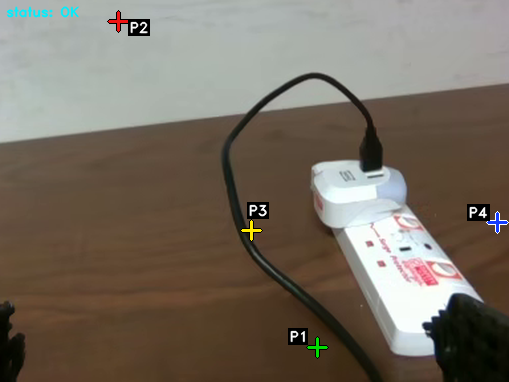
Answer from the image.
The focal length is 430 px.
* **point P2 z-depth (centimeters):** 53
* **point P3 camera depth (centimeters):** 39
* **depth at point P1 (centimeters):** 29
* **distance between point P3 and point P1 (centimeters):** 13
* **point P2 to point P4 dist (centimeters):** 47
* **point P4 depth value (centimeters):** 39
